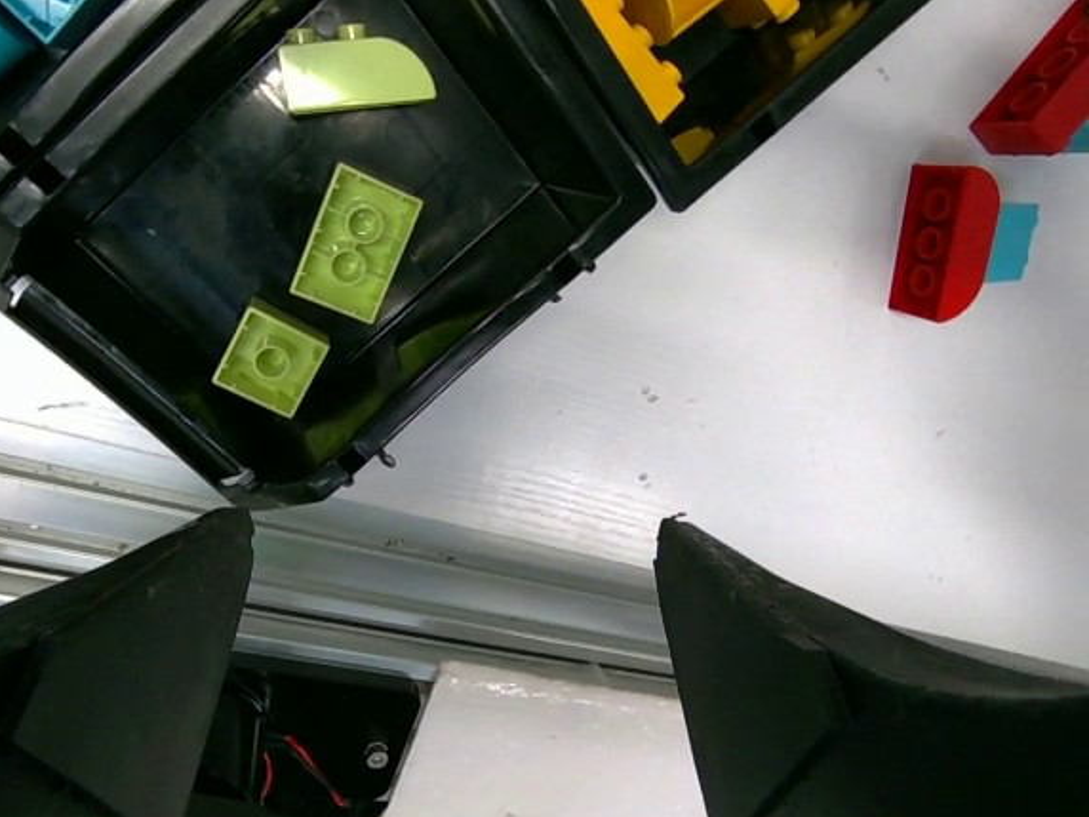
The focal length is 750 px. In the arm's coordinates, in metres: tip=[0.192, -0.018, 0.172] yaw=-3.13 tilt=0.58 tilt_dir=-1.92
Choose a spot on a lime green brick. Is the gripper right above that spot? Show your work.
Lime green brick: at (368, 219)
Going straight down, the gripper lands at: (397, 404)
Error right in the picture ≈ -0.003 m
Error up in the picture ≈ 0.052 m
Picture right, in the arm's axes = (cos(yaw), sin(yaw)) = (cos(-3.13), sin(-3.13)) = (-1.000, -0.012)
Picture up, in the arm's axes = (-sin(yaw), cos(yaw)) = (0.012, -1.000)
Move = error right * picture right + error up * picture up = -0.003 * (-1.000, -0.012) + 0.052 * (0.012, -1.000) = (0.004, -0.052) m
Target = tip + move = (0.192, -0.018) + (0.004, -0.052) = (0.196, -0.070) m
Distance to move = sqrt(0.004^2 + (-0.052)^2) = 0.052 m
Lined up (within 0.02 m)? 0.052 >= 0.02, so no
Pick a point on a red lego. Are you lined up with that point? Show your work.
Red lego: at (950, 216)
Going straight down, the gripper lands at: (397, 404)
Error right in the picture ≈ 0.236 m
Error up in the picture ≈ 0.053 m
Picture right, in the arm's axes = (cos(yaw), sin(yaw)) = (cos(-3.13), sin(-3.13)) = (-1.000, -0.012)
Picture up, in the arm's axes = (-sin(yaw), cos(yaw)) = (0.012, -1.000)
Move = error right * picture right + error up * picture up = 0.236 * (-1.000, -0.012) + 0.053 * (0.012, -1.000) = (-0.235, -0.056) m
Target = tip + move = (0.192, -0.018) + (-0.235, -0.056) = (-0.043, -0.074) m
Distance to move = sqrt((-0.235)^2 + (-0.056)^2) = 0.242 m
Lined up (within 0.02 m)? 0.242 >= 0.02, so no
